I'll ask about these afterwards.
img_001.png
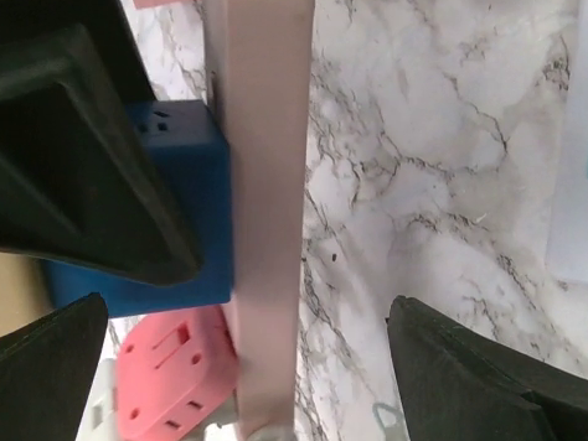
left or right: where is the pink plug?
left

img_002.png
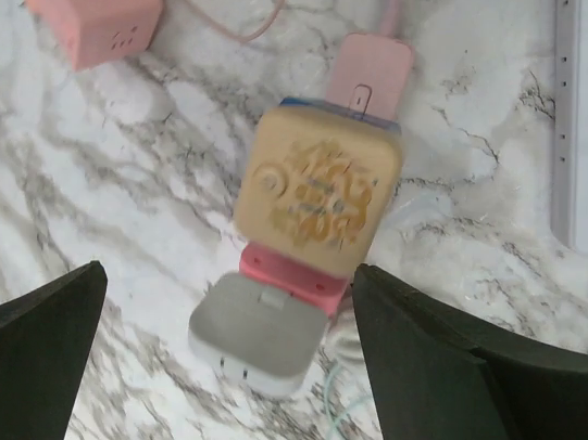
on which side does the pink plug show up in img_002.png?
left

